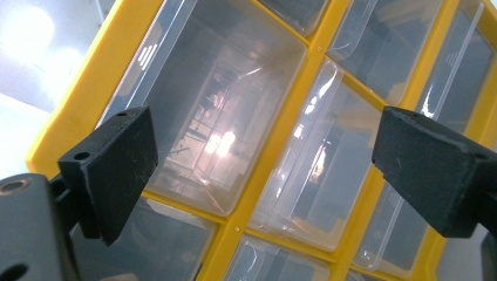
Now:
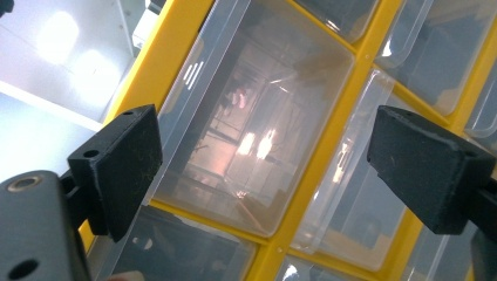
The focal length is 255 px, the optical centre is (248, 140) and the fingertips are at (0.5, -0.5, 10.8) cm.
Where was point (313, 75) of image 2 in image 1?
[274, 68]
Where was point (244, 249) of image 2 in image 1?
[204, 229]
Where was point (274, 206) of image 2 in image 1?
[233, 188]
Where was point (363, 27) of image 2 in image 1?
[316, 21]
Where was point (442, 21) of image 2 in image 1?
[396, 23]
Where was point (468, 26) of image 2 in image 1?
[416, 28]
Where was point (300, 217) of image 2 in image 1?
[257, 198]
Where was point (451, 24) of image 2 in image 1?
[404, 26]
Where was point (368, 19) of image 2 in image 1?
[320, 14]
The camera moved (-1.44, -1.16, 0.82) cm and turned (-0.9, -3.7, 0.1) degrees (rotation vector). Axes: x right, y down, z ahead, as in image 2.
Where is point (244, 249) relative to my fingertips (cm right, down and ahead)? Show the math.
Match in image 1: (204, 229)
Lens distortion: small
With the camera's turn undone = (204, 229) rotated by (0.9, 3.7, -0.1) degrees = (221, 224)
Parallax in y = 224 - 249 = -25 px
Pixels from centre = 224 - 140 = 84 px
Depth = (focal length * move down - pixels from centre * move ahead) / parallax = (255 * (-1.16) - 84 * 0.82) / (-25) = (-295.8 - 68.88) / (-25) = -364.68 / (-25) = 14.6 cm
Right of the camera = (x - centre x) * depth / focal length = (244 - 248) * 14.6 / 255 = -0.2 cm
Down from the camera = (y - centre y) * depth / focal length = (249 - 140) * 14.6 / 255 = 6.2 cm
Offset = (right, down, depth) - fingertips = (-0.2, 6.2, 14.6) - (0.5, -0.5, 10.8) = (-0.7, 6.7, 3.8) cm
Between the fingers? no
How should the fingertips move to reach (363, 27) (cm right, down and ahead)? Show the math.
Match in image 1: (316, 21)
Lens distortion: small
With the camera's turn undone = (316, 21) rotated by (0.9, 3.7, -0.1) degrees = (334, 14)
Parallax in x = 334 - 363 = -29 px
Pixels from centre = 334 - 248 = 86 px
Depth = (focal length * move right - pixels from centre * move ahead) / parallax = (255 * (-1.44) - 86 * 0.82) / (-29) = (-367.2 - 70.52) / (-29) = -437.72 / (-29) = 15.1 cm
Right of the camera = (x - centre x) * depth / focal length = (363 - 248) * 15.1 / 255 = 6.8 cm
Down from the camera = (y - centre y) * depth / focal length = (27 - 140) * 15.1 / 255 = -6.7 cm
Offset = (right, down, depth) - fingertips = (6.8, -6.7, 15.1) - (0.5, -0.5, 10.8) = (6.3, -6.2, 4.3) cm
Between the fingers? no
